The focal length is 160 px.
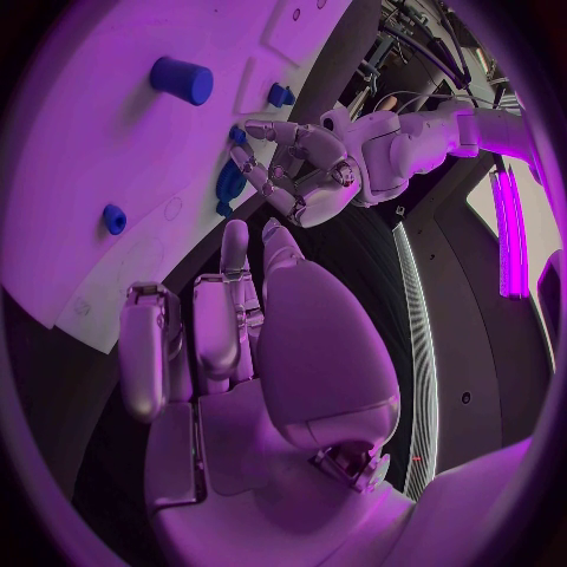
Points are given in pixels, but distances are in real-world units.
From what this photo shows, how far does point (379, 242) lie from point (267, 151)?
1.889 m

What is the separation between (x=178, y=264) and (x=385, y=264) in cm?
188.1

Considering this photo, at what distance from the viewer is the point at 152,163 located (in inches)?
3.38

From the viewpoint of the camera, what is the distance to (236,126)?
0.150m

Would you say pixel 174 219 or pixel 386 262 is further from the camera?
pixel 386 262

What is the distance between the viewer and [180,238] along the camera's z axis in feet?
0.590

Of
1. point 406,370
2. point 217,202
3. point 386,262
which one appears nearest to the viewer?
point 217,202

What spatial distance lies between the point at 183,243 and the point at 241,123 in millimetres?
147

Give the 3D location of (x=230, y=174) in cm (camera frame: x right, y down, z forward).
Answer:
(-6.4, -11.6, 18.9)

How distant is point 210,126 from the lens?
0.385 ft

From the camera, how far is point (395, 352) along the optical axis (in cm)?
102.4

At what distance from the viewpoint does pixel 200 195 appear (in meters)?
0.171

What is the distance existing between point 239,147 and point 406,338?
68.31 inches

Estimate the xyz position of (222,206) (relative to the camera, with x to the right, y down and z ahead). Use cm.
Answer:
(-8.5, -9.3, 22.2)

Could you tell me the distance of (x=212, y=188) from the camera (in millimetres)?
187

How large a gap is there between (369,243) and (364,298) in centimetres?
66.0

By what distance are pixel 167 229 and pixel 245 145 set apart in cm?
12.0

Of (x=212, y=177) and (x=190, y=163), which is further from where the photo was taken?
(x=212, y=177)

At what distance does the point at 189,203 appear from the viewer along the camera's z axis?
0.161 metres

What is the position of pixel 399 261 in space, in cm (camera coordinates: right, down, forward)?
(174.0, -24.6, 190.0)

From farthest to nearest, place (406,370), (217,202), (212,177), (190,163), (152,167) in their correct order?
(406,370) > (217,202) > (212,177) > (190,163) > (152,167)

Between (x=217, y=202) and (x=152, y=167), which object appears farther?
(x=217, y=202)

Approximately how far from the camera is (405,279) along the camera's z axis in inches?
67.91
